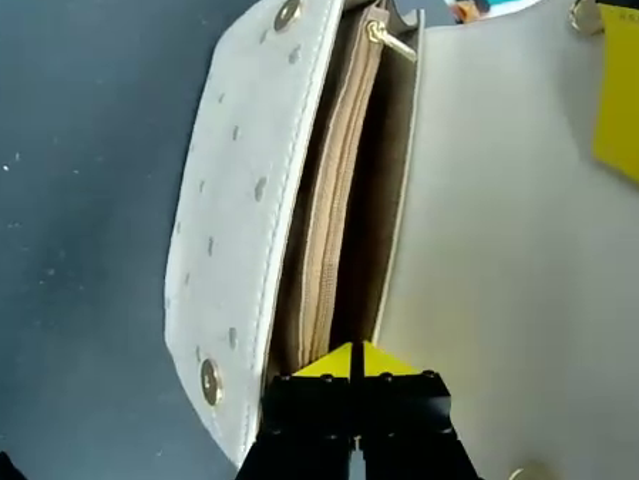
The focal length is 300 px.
Checking: how far is the spot at pixel (246,205) from my camera right now? -> Maybe 10.2 centimetres.
Would you say the spot at pixel (269,181) or the spot at pixel (198,329) is farther from the camera? -> That would be the spot at pixel (198,329).
How far is the spot at pixel (231,437) to the spot at pixel (249,118)? -> It comes to 13.1 centimetres.
